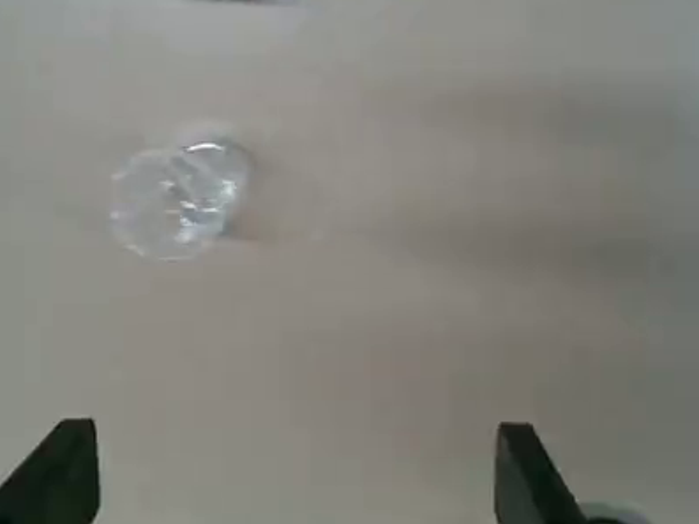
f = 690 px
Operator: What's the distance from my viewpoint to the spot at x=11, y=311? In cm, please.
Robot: 59.5 cm
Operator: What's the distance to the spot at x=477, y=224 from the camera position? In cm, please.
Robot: 54.1 cm
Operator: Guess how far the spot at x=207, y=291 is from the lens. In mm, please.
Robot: 575 mm
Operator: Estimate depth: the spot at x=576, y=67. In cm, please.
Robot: 49.9 cm
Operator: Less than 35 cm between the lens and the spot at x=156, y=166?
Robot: Nope
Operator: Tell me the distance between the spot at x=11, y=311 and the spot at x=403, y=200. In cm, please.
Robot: 35.4 cm
